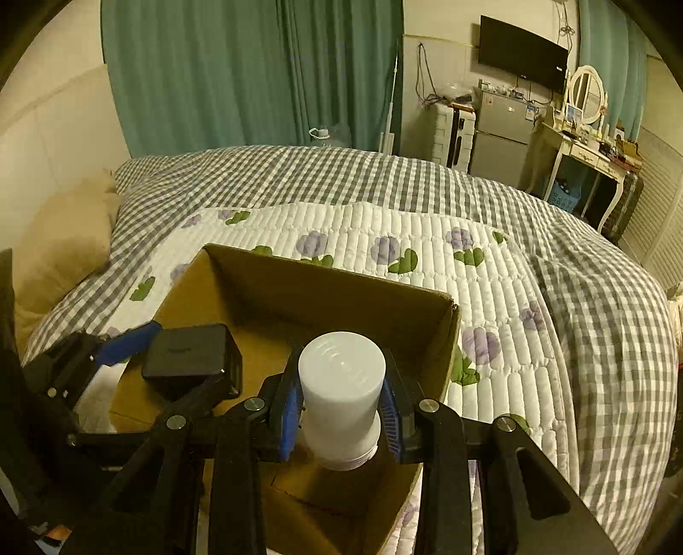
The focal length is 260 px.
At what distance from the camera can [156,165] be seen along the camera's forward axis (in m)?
0.603

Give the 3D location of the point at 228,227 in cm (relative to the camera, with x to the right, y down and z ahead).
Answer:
(-18.3, -9.7, 39.5)

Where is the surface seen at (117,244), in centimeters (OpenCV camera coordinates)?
(-34.3, -6.5, 29.2)

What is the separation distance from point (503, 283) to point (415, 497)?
25.7 cm

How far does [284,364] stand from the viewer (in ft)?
0.855

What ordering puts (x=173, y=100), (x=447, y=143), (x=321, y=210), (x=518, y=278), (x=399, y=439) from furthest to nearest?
(x=447, y=143), (x=173, y=100), (x=321, y=210), (x=518, y=278), (x=399, y=439)

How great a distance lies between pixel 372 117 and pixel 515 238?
201.6 centimetres

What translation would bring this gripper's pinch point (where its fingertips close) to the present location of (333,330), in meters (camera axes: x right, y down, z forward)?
(-0.008, 0.006, 0.129)

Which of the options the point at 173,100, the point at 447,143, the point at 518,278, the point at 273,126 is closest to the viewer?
the point at 518,278

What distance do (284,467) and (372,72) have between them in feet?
7.618

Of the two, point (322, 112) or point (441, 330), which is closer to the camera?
point (441, 330)

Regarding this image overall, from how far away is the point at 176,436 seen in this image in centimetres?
5.5

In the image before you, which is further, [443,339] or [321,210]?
[321,210]

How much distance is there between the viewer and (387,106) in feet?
5.647

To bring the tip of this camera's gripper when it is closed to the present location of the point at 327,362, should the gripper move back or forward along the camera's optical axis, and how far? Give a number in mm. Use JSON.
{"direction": "back", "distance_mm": 33}

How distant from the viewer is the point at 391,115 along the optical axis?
174.9 cm

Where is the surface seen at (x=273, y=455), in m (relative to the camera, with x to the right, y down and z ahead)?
(-0.019, 0.047, 0.061)

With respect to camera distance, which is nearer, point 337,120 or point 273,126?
point 273,126

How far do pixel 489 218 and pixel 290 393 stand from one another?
417 mm

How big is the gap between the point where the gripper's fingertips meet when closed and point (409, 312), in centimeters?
8.0

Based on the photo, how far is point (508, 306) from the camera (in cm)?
25.8

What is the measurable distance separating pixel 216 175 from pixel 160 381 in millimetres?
479

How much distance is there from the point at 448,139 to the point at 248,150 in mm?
1422

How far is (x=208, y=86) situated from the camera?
0.953 meters

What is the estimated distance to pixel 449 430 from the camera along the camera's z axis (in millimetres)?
61

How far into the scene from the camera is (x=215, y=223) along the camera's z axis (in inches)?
15.75

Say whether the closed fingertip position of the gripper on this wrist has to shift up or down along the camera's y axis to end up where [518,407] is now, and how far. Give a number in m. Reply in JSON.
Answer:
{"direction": "down", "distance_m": 0.070}
